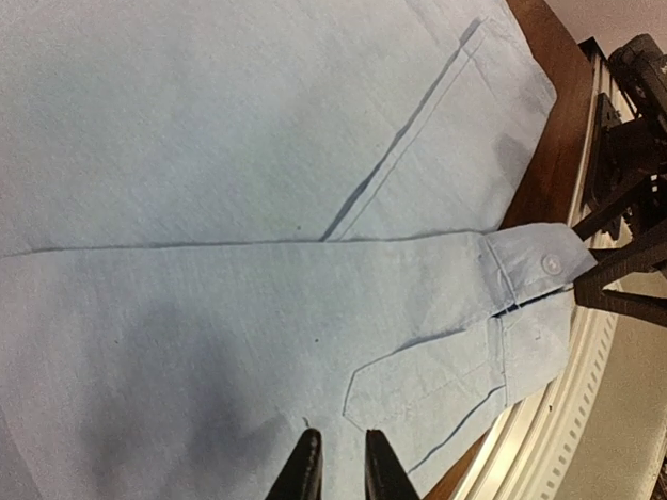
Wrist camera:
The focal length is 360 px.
> What's the depth of the spot at pixel (193, 476) in this frame? (in inches) Format: JSON
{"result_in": 4}
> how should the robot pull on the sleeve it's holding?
gently, without yanking the cuff
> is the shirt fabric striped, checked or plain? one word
plain
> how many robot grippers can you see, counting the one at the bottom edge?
two grippers
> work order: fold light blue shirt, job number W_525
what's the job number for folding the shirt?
the job number for folding the shirt is W_525.
> How much distance separates the camera from the light blue shirt seen at (257, 152)? (in inches) Format: JSON
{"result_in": 6}
> how far between the light blue shirt seen at (257, 152) and the spot at pixel (421, 273)
(in inches) Format: JSON
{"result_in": 4}
